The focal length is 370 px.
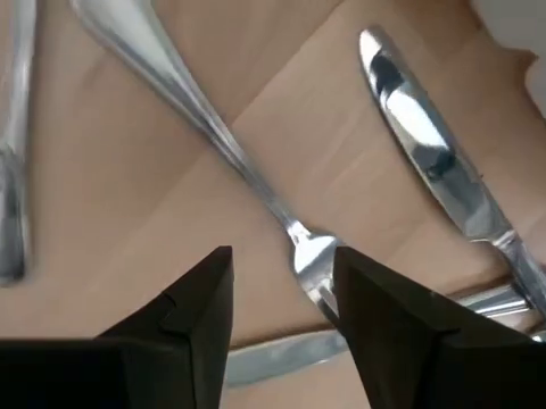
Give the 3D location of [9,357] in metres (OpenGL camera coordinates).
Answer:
(-0.024, -0.014, -0.031)

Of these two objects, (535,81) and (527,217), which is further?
(527,217)

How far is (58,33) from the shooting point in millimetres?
116

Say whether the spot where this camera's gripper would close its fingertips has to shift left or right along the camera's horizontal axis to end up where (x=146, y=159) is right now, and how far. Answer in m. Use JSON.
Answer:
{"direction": "left", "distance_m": 0.050}

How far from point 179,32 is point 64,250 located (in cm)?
9.4

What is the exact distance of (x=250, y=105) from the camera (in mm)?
140

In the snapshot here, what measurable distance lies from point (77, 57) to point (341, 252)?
4.24 inches

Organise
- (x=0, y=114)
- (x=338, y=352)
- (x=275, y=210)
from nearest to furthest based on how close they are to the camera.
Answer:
(x=0, y=114), (x=275, y=210), (x=338, y=352)

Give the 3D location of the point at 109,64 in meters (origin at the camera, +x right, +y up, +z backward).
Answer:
(-0.057, 0.049, -0.123)

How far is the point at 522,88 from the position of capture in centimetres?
16.7

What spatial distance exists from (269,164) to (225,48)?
0.152 feet

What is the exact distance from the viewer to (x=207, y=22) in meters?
0.127

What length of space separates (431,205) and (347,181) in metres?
0.045

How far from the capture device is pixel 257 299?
0.168 m

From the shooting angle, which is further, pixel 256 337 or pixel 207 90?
pixel 256 337

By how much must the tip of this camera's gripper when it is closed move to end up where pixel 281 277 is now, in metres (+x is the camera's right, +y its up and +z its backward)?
(0.002, -0.015, -0.057)

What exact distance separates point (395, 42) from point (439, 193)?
0.069 metres

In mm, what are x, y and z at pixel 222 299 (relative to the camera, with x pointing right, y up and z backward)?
(-12, -23, -89)

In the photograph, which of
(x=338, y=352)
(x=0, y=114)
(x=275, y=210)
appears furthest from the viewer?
(x=338, y=352)

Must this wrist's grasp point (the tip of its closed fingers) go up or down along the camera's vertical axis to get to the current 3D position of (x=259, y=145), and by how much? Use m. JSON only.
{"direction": "up", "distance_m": 0.041}

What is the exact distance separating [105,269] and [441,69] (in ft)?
0.524

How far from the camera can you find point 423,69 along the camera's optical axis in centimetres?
15.3

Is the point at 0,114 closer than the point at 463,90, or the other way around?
the point at 0,114

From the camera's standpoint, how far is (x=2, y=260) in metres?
0.134

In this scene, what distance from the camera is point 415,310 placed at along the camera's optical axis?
0.229 feet

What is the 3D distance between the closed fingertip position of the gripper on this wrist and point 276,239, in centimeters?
5.1

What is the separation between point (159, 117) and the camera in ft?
0.435
